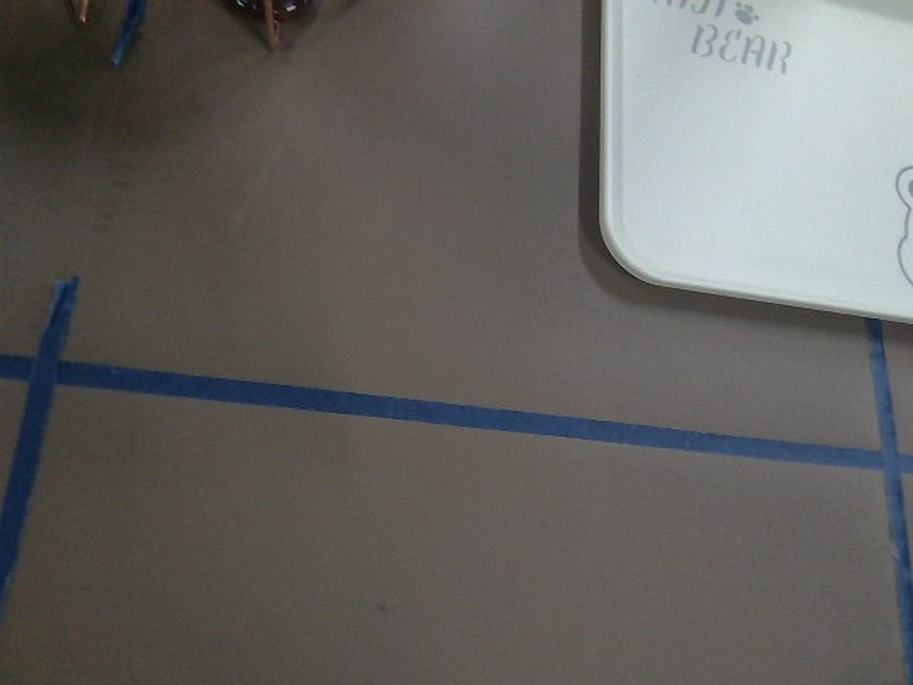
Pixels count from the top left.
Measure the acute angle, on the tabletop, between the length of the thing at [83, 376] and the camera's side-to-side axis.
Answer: 4°.
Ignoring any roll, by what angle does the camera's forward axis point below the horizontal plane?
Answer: 71°.
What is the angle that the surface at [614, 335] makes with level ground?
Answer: 0°.
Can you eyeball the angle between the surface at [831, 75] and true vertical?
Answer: 89°.
